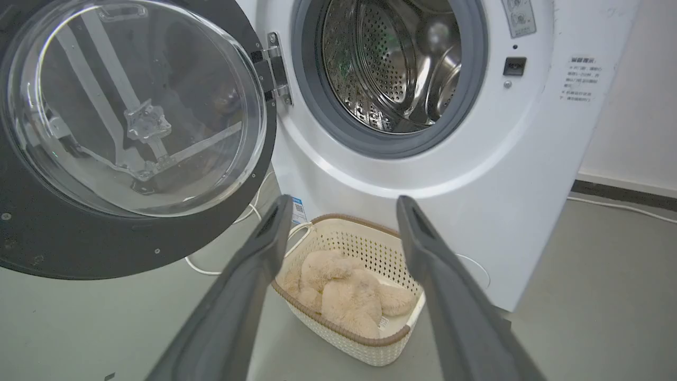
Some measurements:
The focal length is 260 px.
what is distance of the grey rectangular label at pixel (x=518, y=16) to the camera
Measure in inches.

I'd say 11.3 in.

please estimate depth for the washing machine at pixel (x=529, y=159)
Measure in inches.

It's 13.5 in away.

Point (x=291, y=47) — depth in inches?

Depth: 19.3 in.

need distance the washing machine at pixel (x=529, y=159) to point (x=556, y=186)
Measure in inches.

Roughly 2.0 in in a straight line.

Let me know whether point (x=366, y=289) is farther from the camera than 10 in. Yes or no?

yes

